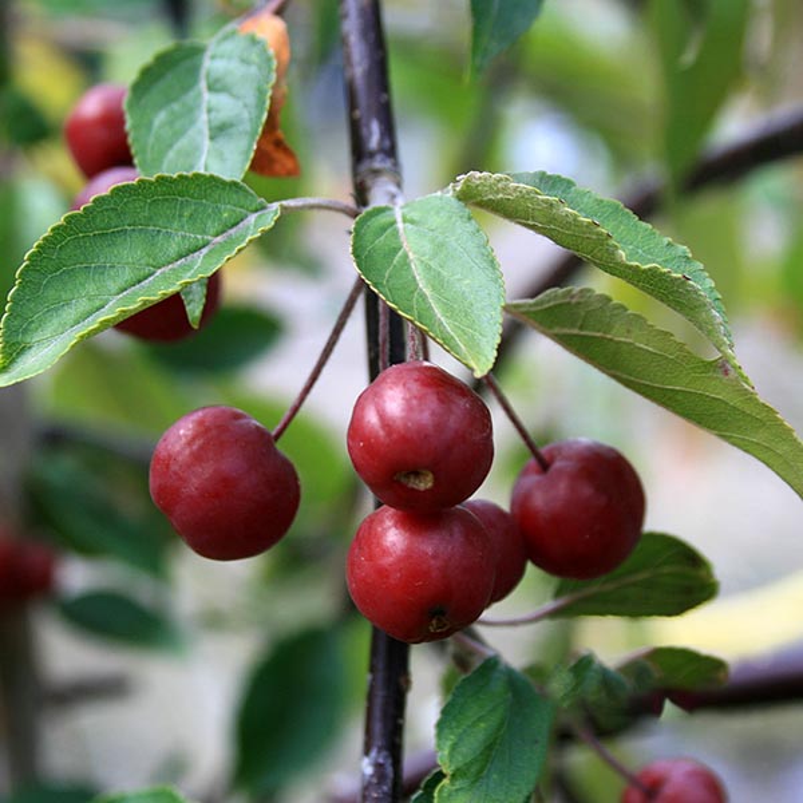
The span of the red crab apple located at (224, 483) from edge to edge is 2.6 centimetres.
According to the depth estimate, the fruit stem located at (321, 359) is 29.6 centimetres from the camera.
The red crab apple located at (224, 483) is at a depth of 29.6 centimetres.
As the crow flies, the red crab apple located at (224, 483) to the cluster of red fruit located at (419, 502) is 3.9 centimetres.
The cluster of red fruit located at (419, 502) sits 27.4 centimetres from the camera.
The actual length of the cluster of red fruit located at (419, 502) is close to 8.0 centimetres.
